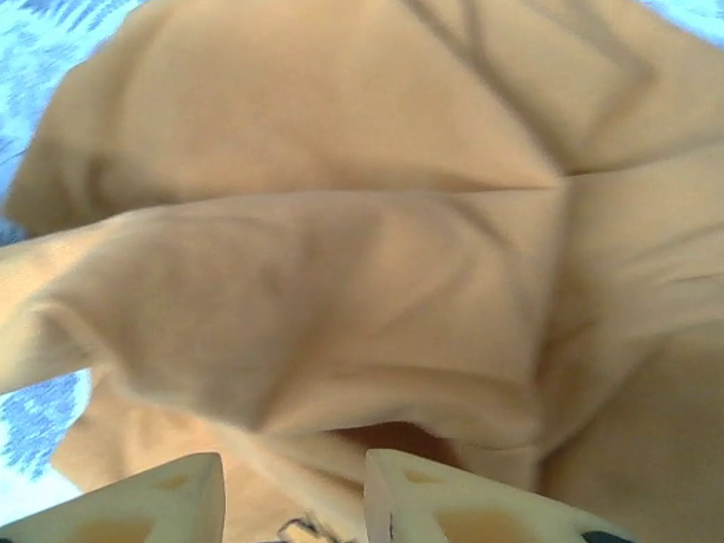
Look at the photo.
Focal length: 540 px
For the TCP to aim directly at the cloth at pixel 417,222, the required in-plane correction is 3.2 centimetres to the right and 2.5 centimetres up.
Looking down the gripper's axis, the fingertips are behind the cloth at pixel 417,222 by 5.8 centimetres.
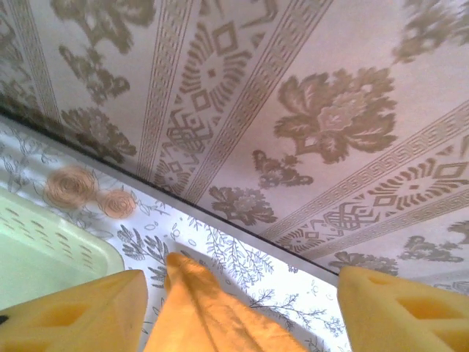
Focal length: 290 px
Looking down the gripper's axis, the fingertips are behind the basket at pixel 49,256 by 9.0 centimetres.
